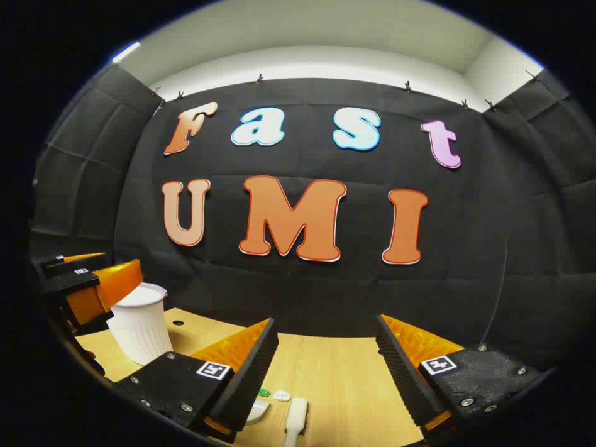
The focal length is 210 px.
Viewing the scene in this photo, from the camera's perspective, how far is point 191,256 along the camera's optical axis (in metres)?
0.696

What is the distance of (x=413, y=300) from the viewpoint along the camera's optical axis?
57.3cm

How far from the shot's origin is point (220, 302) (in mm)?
684

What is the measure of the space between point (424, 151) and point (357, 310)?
2.258ft

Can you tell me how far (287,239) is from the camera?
0.625 m

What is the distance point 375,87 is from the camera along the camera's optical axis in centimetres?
61.3

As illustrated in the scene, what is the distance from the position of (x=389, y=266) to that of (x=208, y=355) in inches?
24.49

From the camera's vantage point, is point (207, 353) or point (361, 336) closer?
point (207, 353)

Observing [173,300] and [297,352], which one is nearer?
[297,352]

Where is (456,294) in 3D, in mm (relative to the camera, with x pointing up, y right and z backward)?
(-306, 592, -541)

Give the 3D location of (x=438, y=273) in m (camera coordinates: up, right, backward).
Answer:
(-0.198, 0.491, -0.562)

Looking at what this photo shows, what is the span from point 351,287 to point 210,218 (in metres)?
0.555

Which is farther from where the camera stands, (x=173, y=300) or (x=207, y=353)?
(x=173, y=300)

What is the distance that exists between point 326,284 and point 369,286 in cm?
14.5

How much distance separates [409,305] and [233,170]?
82.3 centimetres

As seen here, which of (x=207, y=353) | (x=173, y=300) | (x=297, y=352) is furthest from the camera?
(x=173, y=300)

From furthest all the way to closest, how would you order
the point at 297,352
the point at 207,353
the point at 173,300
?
the point at 173,300
the point at 297,352
the point at 207,353

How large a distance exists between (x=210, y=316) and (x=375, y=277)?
671mm

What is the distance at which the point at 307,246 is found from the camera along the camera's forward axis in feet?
2.026

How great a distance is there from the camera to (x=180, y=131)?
0.701m

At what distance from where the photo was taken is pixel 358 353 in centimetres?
49.5

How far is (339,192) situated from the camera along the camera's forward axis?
1.983 feet

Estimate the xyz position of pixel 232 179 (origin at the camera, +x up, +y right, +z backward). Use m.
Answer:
(0.173, -0.228, -0.660)
